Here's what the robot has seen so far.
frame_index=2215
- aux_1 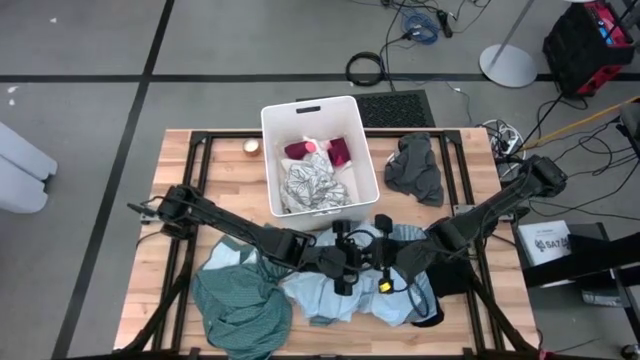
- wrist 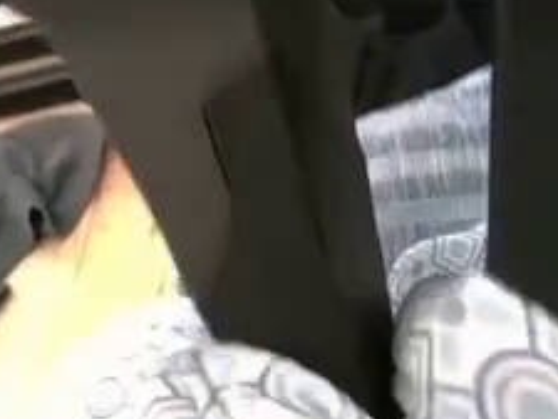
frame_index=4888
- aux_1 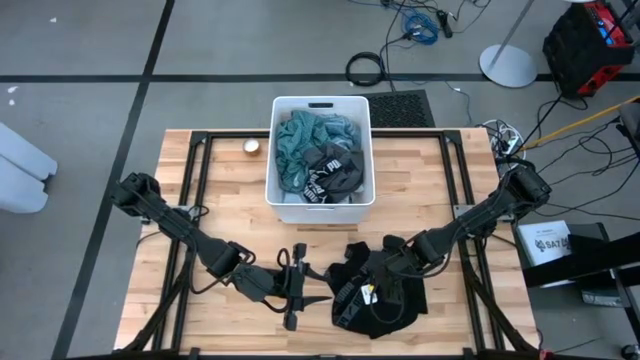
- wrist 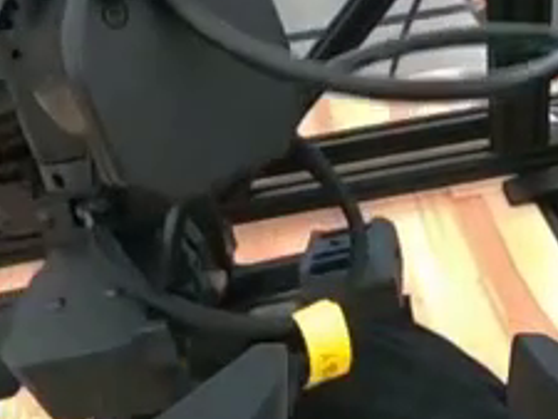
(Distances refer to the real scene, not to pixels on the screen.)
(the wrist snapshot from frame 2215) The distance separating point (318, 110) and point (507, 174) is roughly 16 mm.
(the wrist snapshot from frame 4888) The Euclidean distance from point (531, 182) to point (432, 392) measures 233 mm.
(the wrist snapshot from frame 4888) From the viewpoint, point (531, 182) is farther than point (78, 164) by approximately 289 mm.
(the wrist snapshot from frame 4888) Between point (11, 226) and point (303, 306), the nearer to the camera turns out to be point (303, 306).
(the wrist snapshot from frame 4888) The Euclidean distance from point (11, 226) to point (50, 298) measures 344 mm.
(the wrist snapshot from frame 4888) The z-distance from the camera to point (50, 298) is 267 mm.
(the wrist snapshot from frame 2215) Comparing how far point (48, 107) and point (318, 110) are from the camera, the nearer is point (318, 110).
